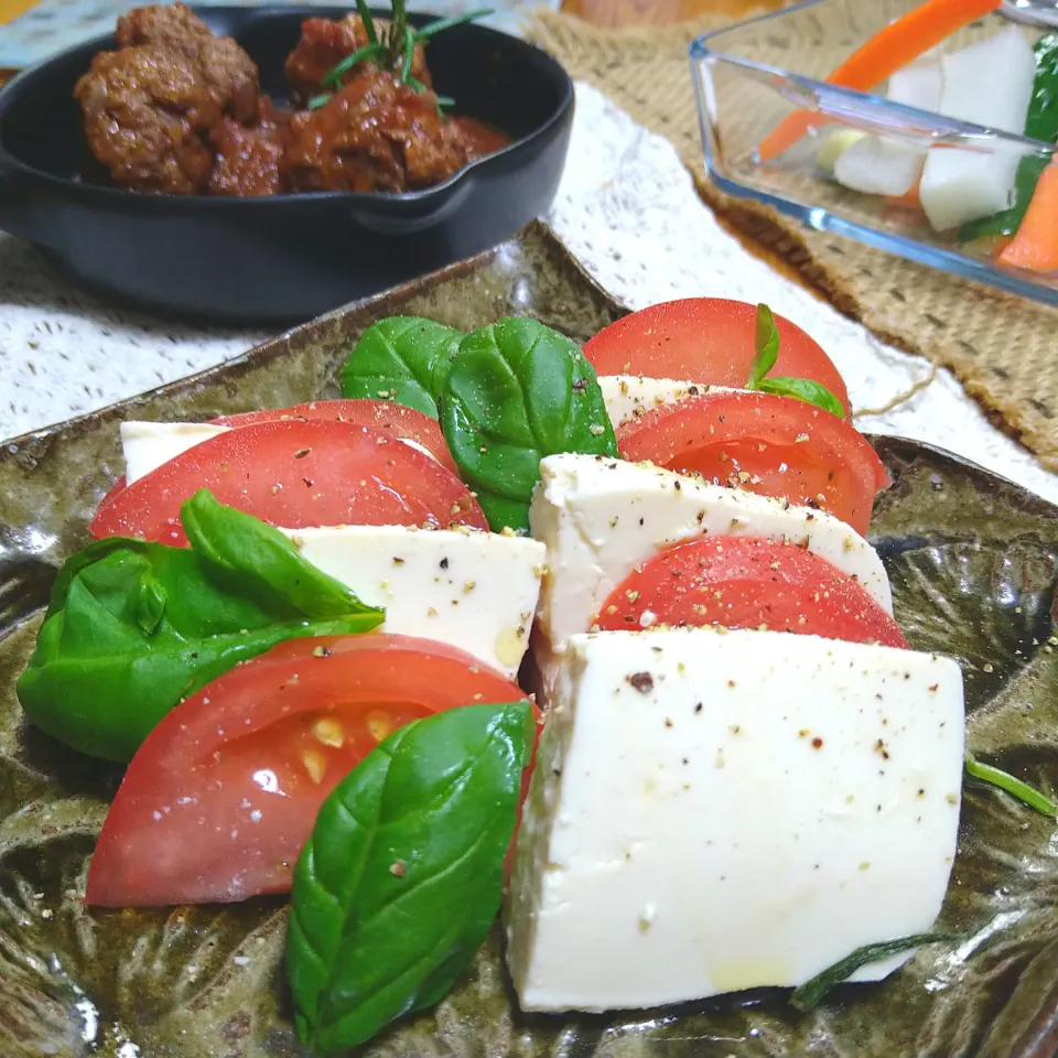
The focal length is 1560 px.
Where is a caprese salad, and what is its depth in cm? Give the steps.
Pixel: (434, 692)
Edges: (41, 638), (959, 708)
Span in pixels = sqrt((959 - 41)^2 + (708 - 638)^2) = 921 px
Real span: about 12.4 cm
Distance from the camera = focal length * real span / span in pixels = 1560 * 12.4 / 921 = 21.0 cm
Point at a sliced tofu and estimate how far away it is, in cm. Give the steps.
Pixel: (732, 817)
Edges: (507, 909), (960, 718)
Span in pixels = sqrt((960 - 507)^2 + (909 - 718)^2) = 492 px
Real span: about 6.4 cm
Distance from the camera = focal length * real span / span in pixels = 1560 * 6.4 / 492 = 20.3 cm
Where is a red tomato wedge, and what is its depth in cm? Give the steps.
Pixel: (267, 763)
Edges: (85, 895), (442, 644)
Span in pixels = sqrt((442 - 85)^2 + (895 - 644)^2) = 436 px
Real span: about 5.9 cm
Distance from the camera = focal length * real span / span in pixels = 1560 * 5.9 / 436 = 21.1 cm
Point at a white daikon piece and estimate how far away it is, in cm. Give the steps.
Pixel: (986, 105)
Edges: (953, 226), (1008, 28)
Span in pixels = sqrt((1008 - 953)^2 + (226 - 28)^2) = 205 px
Real span: about 5.4 cm
Distance from the camera = focal length * real span / span in pixels = 1560 * 5.4 / 205 = 41.1 cm
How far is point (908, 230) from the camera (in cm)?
41.2
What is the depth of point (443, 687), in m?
0.209
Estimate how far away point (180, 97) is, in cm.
35.2
